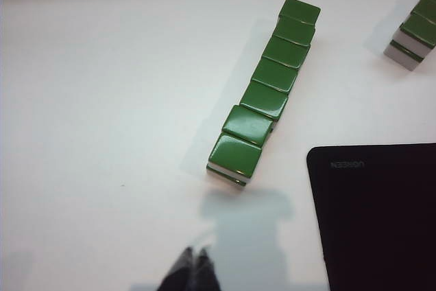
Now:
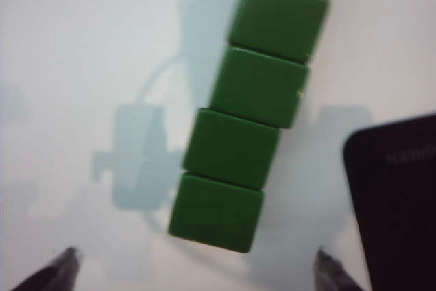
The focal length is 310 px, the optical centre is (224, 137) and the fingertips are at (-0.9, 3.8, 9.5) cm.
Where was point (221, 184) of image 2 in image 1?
[240, 141]
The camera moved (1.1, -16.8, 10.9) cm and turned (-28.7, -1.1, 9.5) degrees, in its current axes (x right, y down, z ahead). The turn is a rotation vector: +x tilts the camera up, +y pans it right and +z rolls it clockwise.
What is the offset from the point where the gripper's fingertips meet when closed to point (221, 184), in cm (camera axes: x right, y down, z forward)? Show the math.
Match in image 1: (240, 141)
Lens distortion: small
Corrected for the turn = (240, 141) rotated by (28.7, 1.1, -9.5) degrees = (235, -31)
Shift in y = -31 − 184 = -215 px
Pixels from centre = -31 − 137 = -168 px
Depth = (focal length × move down − pixels from centre × move ahead) ÷ shift = (310 × (-16.8) − (-168) × 10.9) ÷ (-215) = (-5208 − (-1831.2)) ÷ (-215) = -3376.8 ÷ (-215) = 15.7 cm
Right of the camera = (x − centre x) × depth ÷ focal length = (221 − 224) × 15.7 ÷ 310 = -0.2 cm
Down from the camera = (y − centre y) × depth ÷ focal length = (184 − 137) × 15.7 ÷ 310 = 2.4 cm
From the fingertips = (right, down, depth) − fingertips = (-0.2, 2.4, 15.7) − (-0.9, 3.8, 9.5) = (0.7, -1.4, 6.2) cm
Between the fingers? no
